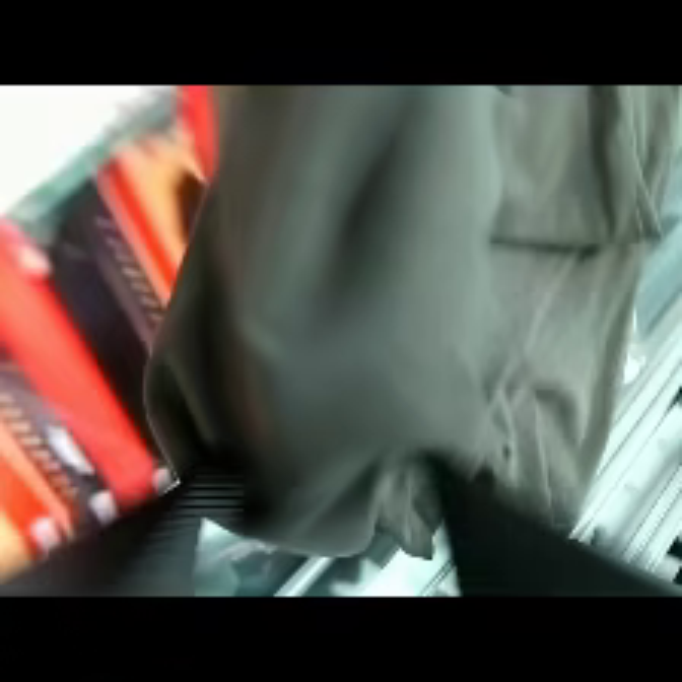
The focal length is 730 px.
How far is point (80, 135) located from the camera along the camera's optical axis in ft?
0.608

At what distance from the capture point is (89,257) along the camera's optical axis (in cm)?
19.5

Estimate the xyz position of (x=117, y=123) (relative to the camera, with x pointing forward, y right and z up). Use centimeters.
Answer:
(19.2, -5.3, 6.0)

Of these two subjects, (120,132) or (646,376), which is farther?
(646,376)

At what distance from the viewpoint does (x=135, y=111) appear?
194mm

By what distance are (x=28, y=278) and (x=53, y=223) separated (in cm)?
1.5

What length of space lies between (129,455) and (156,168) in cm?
8.4

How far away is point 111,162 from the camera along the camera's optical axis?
0.193 meters

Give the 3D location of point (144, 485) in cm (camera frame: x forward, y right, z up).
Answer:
(22.6, -5.3, -4.1)

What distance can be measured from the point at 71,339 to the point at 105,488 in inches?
1.88

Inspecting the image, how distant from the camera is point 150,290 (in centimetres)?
21.0

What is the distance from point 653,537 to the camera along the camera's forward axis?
55.7 centimetres

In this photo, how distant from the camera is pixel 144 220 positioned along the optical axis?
20.4 centimetres

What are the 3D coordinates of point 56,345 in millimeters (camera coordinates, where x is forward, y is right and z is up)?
(195, -70, 2)

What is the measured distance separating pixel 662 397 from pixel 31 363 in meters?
0.436

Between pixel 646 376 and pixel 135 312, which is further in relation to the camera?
pixel 646 376

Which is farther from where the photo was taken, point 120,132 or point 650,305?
point 650,305

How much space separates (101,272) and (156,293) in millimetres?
19

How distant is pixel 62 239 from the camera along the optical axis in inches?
7.42

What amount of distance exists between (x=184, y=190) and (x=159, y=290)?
0.030 meters

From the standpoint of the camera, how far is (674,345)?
20.05 inches
